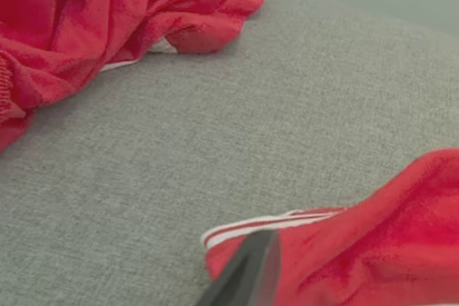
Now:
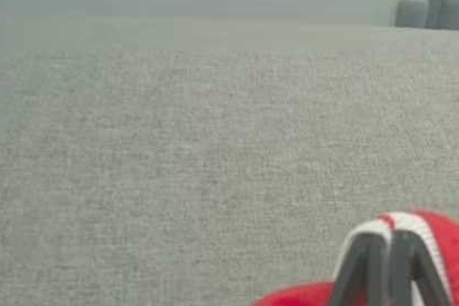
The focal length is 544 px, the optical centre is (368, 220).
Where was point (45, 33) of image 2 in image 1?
[388, 19]
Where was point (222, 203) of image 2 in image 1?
out of view
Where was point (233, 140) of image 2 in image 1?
out of view
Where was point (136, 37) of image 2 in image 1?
[445, 37]
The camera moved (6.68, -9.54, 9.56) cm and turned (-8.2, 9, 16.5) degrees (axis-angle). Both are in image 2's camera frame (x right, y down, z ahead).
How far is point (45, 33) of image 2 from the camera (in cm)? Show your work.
In image 1: (388, 19)
Lens distortion: too large to triangulate
Depth ≈ 26.4 cm
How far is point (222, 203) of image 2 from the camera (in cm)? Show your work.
In image 1: out of view, so can't triangulate
Depth ≈ 20.1 cm
